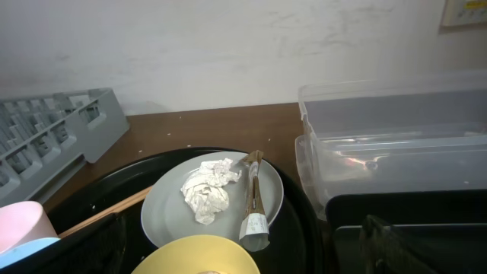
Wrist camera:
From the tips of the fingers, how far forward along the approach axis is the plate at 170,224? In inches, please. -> 6.6 inches
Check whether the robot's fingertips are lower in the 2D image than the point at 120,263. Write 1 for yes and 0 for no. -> 0
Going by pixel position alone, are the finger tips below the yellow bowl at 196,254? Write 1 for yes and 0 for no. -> 0
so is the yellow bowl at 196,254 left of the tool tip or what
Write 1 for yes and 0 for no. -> 1
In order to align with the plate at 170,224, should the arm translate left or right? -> left
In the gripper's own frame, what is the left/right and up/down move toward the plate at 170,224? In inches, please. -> 3.6 inches to the left, 6.4 inches down
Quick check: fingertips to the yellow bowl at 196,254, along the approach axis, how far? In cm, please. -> 9.3 centimetres
